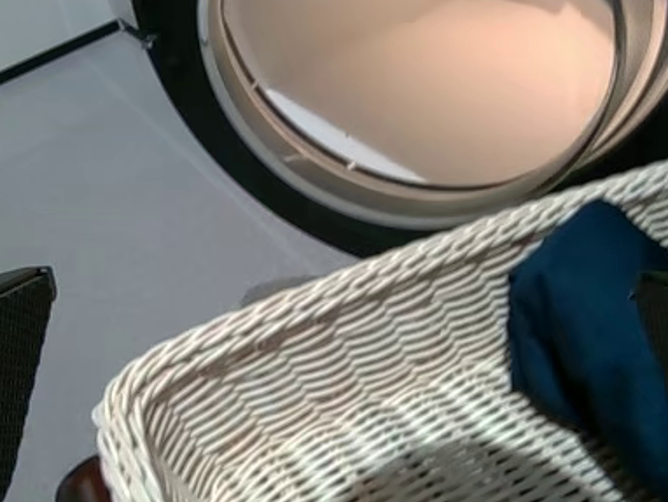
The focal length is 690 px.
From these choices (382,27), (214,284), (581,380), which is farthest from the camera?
(214,284)

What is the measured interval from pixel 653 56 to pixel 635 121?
3.9cm

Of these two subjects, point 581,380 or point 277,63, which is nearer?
point 581,380

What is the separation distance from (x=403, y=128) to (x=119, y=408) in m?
0.25

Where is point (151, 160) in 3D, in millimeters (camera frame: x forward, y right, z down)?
(1178, -320, -160)

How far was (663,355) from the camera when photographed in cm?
10.9

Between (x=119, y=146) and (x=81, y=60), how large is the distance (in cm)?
50.6

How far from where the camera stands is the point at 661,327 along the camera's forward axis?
0.359ft

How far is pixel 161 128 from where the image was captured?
4.144 feet

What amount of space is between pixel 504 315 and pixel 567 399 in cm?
5.3

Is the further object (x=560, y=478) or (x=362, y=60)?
(x=362, y=60)

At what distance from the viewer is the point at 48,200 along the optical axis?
3.740 feet

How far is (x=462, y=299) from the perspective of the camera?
0.31m

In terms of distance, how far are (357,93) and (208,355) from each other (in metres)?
0.21

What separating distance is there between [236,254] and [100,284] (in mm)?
199

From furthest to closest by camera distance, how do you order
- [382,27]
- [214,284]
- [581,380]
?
[214,284]
[382,27]
[581,380]

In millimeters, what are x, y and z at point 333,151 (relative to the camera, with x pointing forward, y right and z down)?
(438, -1, -64)

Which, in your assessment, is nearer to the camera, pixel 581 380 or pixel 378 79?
pixel 581 380

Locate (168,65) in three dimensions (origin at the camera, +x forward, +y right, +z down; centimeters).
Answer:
(48.7, -12.0, -13.5)

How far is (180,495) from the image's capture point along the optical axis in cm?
25.2

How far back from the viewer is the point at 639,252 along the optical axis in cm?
28.6

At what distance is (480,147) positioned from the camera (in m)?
0.42

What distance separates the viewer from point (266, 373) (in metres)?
0.28
